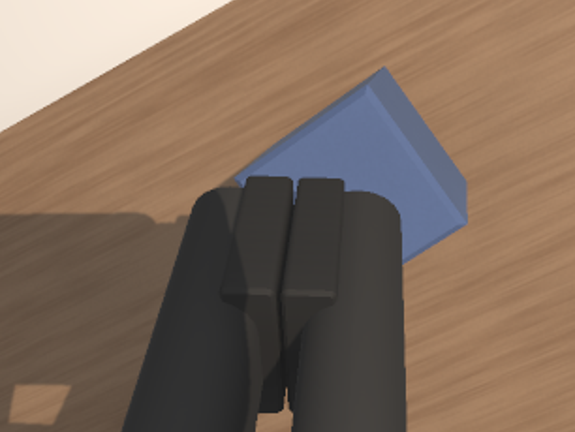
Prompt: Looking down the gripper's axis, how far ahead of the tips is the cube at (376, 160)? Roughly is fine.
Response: 3 centimeters.

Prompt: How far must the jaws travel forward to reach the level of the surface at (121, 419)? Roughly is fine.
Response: 3 centimeters.

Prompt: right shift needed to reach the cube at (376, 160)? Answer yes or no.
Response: Yes.

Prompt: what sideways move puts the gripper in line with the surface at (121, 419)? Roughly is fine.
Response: Left 6 centimeters.

